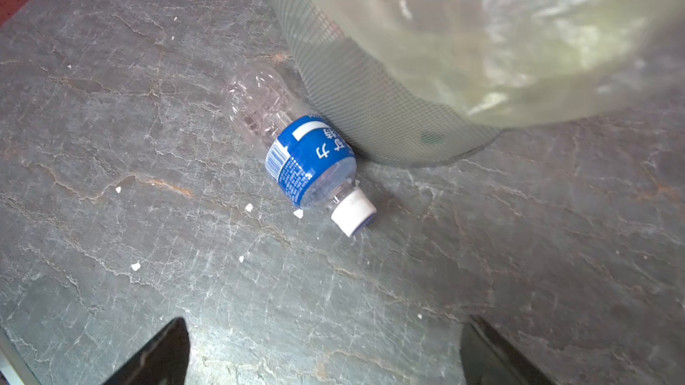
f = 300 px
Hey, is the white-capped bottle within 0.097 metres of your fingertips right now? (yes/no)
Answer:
No.
